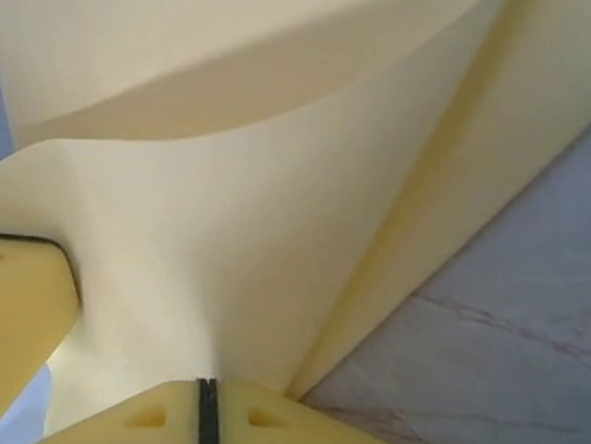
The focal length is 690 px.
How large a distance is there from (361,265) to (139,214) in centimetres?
3.3

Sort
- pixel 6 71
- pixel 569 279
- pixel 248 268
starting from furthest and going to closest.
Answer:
pixel 6 71
pixel 248 268
pixel 569 279

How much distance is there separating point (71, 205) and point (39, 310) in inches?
0.72

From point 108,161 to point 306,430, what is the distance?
0.04 metres

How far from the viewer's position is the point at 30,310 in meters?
0.10

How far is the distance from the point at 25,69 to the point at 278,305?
6.4 centimetres

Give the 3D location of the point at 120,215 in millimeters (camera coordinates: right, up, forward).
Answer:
(-25, 1, 97)

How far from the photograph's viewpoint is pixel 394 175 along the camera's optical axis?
7.0 cm

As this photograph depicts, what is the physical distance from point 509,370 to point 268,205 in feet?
0.10

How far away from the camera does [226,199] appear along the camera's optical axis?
3.29 inches

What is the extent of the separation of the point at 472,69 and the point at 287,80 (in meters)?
0.02

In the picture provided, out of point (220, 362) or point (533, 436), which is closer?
point (533, 436)

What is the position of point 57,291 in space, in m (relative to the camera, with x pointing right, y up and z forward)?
(-0.038, -0.011, 0.109)

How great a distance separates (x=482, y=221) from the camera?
6.8 cm

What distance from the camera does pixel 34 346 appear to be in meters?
0.11

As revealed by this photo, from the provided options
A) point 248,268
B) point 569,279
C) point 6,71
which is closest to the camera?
point 569,279

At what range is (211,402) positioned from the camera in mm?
84

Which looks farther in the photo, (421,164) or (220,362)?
(220,362)

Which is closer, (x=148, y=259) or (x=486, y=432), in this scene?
(x=486, y=432)

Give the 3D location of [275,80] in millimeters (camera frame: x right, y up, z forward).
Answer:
(-2, 16, 78)

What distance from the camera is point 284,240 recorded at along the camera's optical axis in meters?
0.08

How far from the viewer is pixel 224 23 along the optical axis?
0.268ft

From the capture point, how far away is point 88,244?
4.15 inches
